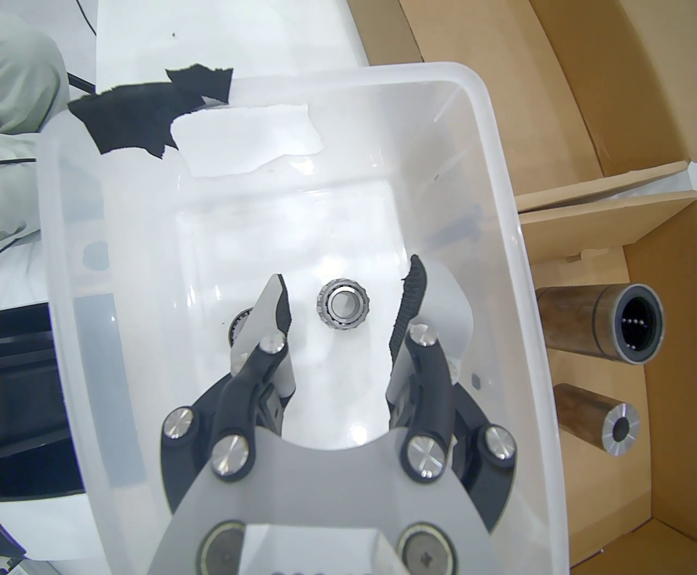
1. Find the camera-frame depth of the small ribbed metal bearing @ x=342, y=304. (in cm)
Around 19.2 cm.
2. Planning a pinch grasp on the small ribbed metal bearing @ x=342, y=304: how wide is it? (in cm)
I'd say 3.7 cm.
